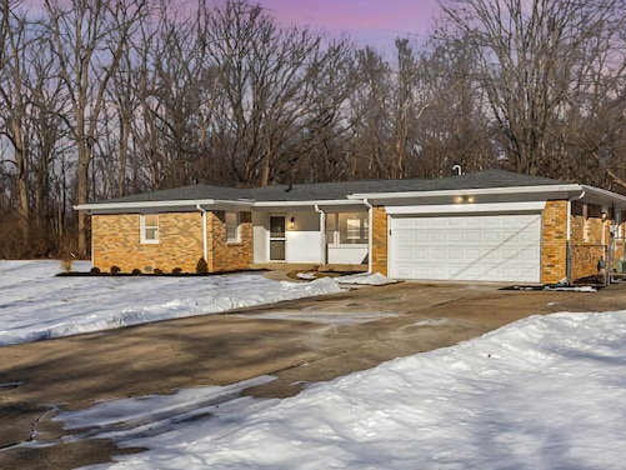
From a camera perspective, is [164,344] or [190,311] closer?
[164,344]

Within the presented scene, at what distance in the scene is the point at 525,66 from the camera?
34.2 m

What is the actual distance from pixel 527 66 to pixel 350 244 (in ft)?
53.3

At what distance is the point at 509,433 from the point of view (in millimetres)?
5566

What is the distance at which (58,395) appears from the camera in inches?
280

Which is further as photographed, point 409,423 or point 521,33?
point 521,33

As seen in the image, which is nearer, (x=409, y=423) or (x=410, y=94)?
(x=409, y=423)

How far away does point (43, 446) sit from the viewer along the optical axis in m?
5.39

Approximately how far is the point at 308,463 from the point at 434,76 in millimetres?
42449

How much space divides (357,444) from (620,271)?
19.0m

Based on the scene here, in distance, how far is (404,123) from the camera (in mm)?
43603

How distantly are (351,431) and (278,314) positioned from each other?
25.2ft

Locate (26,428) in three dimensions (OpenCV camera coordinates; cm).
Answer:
(-252, 170, 597)

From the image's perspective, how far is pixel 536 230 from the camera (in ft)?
61.6

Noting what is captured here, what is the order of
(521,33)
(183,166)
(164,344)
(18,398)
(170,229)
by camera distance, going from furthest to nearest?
(183,166)
(521,33)
(170,229)
(164,344)
(18,398)

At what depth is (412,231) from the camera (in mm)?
20831

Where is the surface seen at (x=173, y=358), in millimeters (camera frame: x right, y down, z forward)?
(-1865, 1642, 8939)

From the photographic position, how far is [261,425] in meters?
5.46

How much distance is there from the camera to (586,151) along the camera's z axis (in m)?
33.7

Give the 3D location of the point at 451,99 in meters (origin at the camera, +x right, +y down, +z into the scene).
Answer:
(9.11, -8.91, 43.06)

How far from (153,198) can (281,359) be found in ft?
59.6

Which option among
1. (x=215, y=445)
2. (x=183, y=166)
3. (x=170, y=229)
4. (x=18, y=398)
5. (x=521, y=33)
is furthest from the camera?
(x=183, y=166)

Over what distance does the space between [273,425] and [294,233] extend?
20.9m
